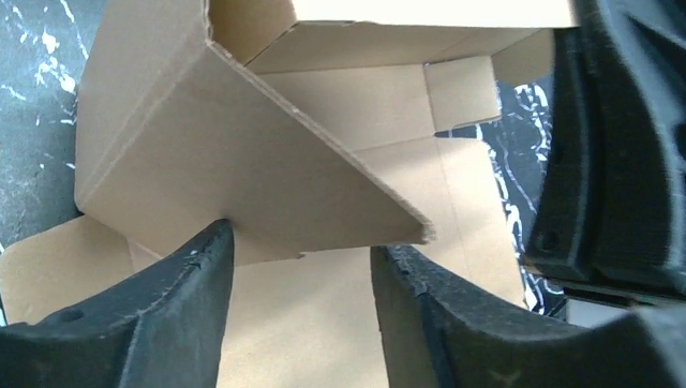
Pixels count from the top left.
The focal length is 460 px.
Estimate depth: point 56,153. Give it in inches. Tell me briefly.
Point 56,153 appears at a camera distance of 8 inches.
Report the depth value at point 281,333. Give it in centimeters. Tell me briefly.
The z-distance from the camera to point 281,333 is 27 centimeters.
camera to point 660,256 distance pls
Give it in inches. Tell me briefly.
Point 660,256 has a depth from the camera of 5 inches.
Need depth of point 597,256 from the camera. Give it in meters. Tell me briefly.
The distance from the camera to point 597,256 is 0.15 meters.
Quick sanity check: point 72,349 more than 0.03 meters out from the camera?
Yep
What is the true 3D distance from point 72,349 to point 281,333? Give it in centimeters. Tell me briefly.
The 3D distance between point 72,349 and point 281,333 comes to 23 centimeters.
